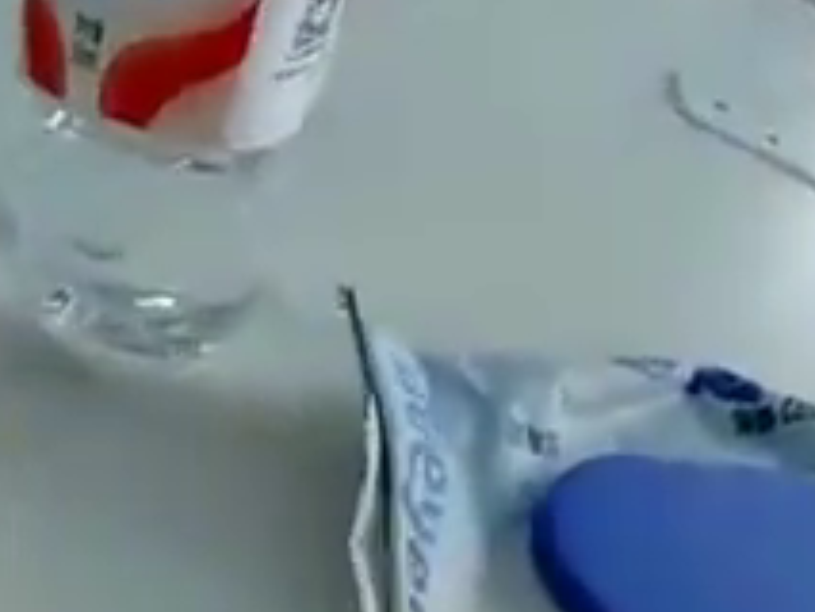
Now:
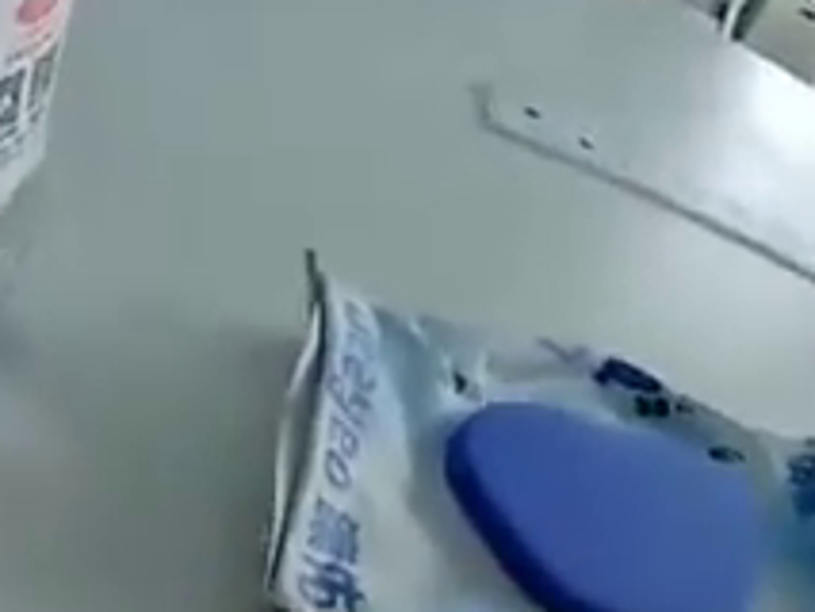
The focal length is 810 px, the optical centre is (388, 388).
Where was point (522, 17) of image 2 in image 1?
[694, 12]
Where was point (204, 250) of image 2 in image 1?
[438, 212]
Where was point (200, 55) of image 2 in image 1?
[405, 25]
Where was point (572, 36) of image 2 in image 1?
[742, 34]
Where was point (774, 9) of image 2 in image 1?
out of view
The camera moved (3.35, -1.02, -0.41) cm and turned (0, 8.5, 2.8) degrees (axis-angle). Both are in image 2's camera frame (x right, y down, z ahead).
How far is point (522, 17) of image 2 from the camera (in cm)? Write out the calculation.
In image 1: (694, 12)
Lens distortion: too large to triangulate
Depth by eye ~ 55.1 cm
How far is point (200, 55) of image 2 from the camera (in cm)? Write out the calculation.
In image 1: (405, 25)
Lens distortion: too large to triangulate
Depth by eye ~ 32.6 cm
